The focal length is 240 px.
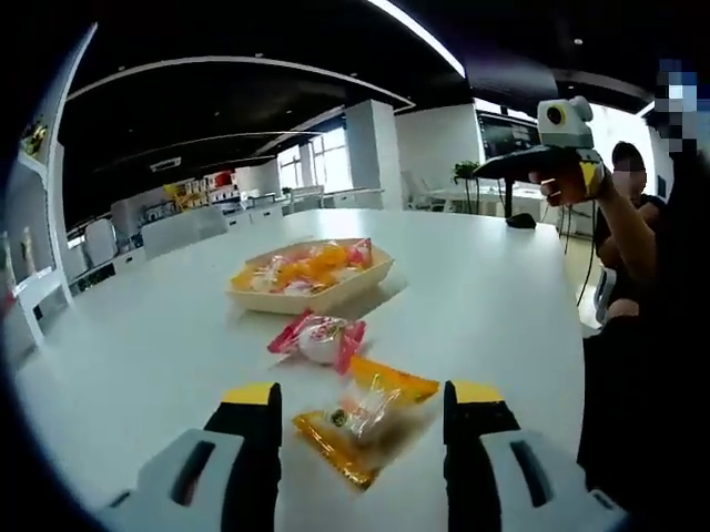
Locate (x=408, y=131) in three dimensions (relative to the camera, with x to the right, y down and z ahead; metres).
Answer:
(1.003, -3.014, 4.388)

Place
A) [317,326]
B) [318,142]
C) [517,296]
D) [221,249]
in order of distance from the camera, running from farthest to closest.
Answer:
[318,142] → [221,249] → [517,296] → [317,326]

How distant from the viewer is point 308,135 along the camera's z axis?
16.298 ft

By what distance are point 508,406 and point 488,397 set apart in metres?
0.048

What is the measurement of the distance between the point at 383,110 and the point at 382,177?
1447mm

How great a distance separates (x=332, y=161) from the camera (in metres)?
5.014

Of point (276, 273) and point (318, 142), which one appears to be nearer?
point (276, 273)

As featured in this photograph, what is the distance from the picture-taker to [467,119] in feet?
11.651

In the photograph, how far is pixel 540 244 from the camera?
1.212 ft

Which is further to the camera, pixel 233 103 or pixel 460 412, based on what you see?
pixel 233 103

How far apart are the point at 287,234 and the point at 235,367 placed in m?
0.557

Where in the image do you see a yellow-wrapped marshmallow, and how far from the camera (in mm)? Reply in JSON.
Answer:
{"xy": [365, 419], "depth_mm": 93}

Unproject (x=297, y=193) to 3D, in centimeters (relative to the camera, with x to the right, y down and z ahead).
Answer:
(-79.4, -93.8, 269.2)

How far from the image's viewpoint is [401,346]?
172 mm

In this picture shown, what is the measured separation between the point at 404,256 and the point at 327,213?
2.416 feet

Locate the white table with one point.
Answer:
(134, 345)

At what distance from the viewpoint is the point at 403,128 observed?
4433 mm

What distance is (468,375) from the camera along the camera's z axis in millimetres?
133

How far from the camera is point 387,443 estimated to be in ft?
0.316
